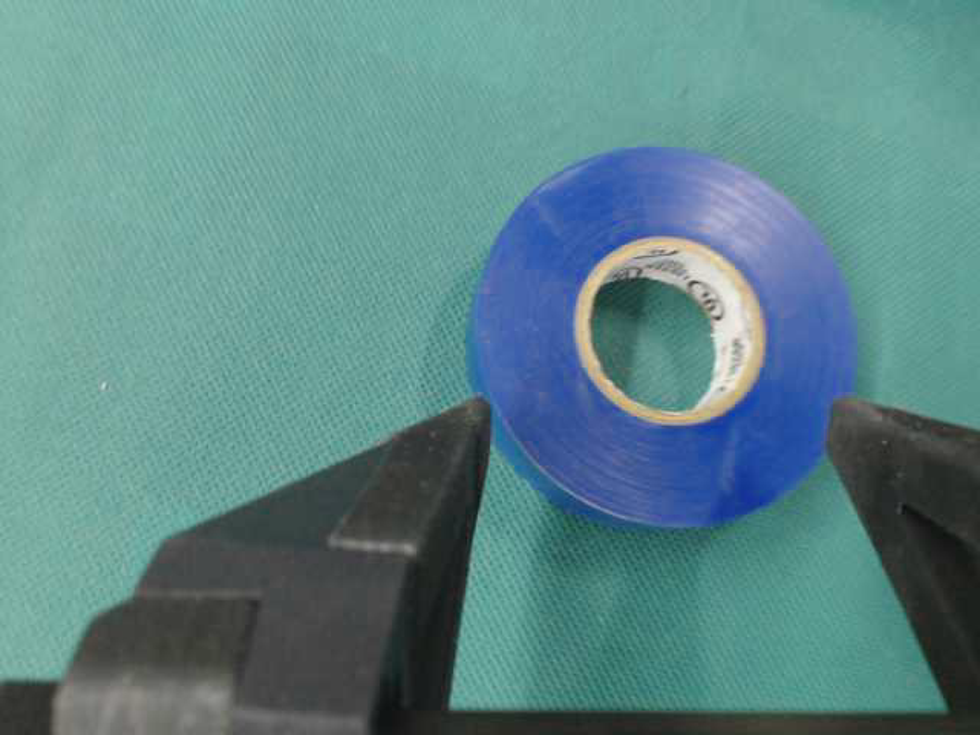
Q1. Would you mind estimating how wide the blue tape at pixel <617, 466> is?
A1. 7.3cm

